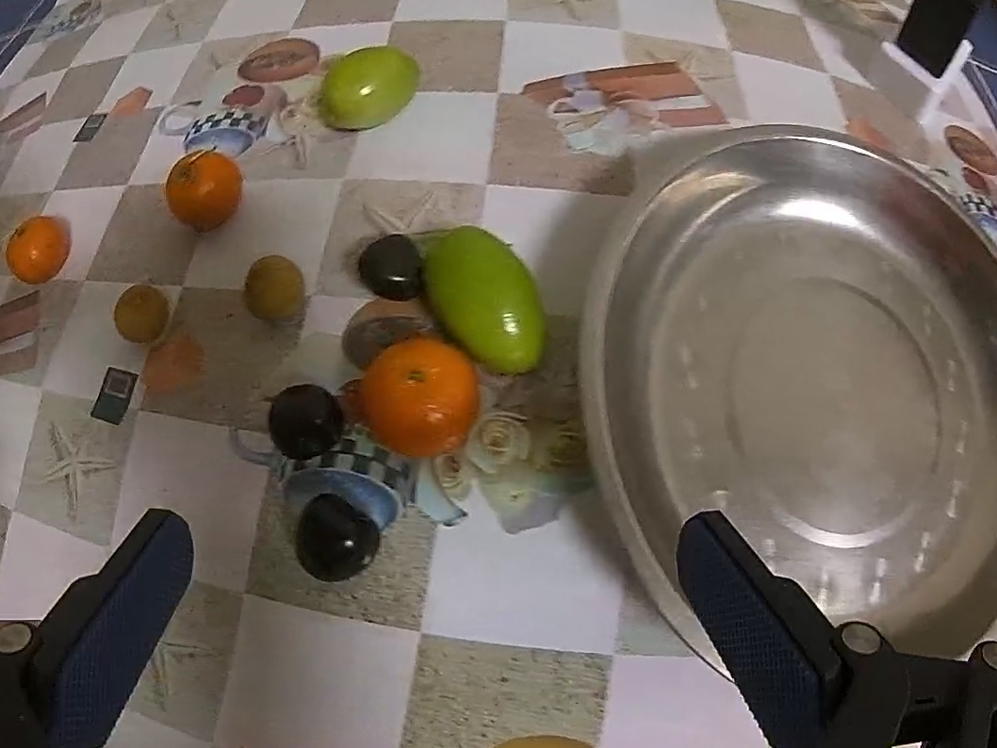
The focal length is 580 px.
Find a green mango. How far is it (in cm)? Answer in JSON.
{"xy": [482, 295], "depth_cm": 19.5}
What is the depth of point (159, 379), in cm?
23.2
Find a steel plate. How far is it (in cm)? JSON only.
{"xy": [811, 354], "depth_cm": 19.9}
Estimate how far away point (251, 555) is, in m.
0.198
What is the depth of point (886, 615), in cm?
15.3
